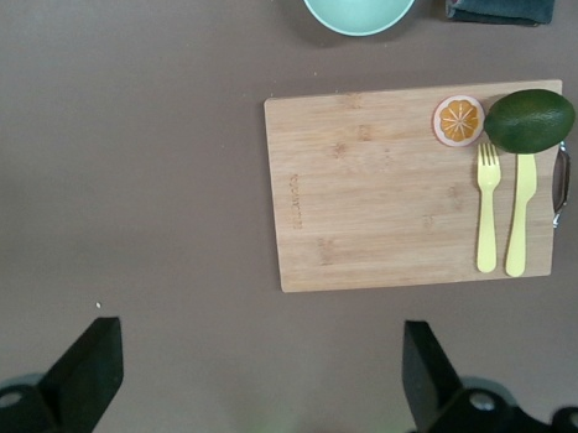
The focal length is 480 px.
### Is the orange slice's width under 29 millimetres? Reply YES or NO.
NO.

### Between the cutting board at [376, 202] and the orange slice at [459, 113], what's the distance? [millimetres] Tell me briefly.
Just about 137 millimetres.

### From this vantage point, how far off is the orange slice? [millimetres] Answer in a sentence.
I'd say 529 millimetres.

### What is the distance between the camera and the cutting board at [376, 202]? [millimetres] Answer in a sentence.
I'd estimate 560 millimetres.

